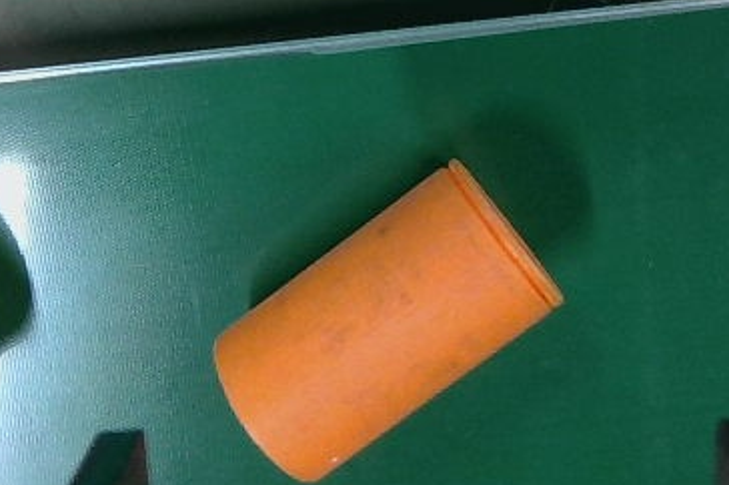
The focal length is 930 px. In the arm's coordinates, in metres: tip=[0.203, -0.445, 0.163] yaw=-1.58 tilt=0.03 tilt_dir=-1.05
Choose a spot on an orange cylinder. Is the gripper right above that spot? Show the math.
Orange cylinder: pixel (435, 285)
Going straight down, the gripper lands at: (398, 314)
Error right in the image: about 0.009 m
Error up in the image: about 0.008 m
Image right, in the arm's axes = (cos(yaw), sin(yaw)) = (cos(-1.58), sin(-1.58)) = (-0.009, -1.000)
Image up, in the arm's axes = (-sin(yaw), cos(yaw)) = (1.000, -0.009)
Move = error right * image right + error up * image up = 0.009 * (-0.009, -1.000) + 0.008 * (1.000, -0.009) = (0.008, -0.009) m
New position = tip + move = (0.203, -0.445) + (0.008, -0.009) = (0.211, -0.454) m
Distance to move = sqrt(0.008^2 + (-0.009)^2) = 0.012 m
Lined up (within 0.02 m)? 0.012 < 0.02, so yes
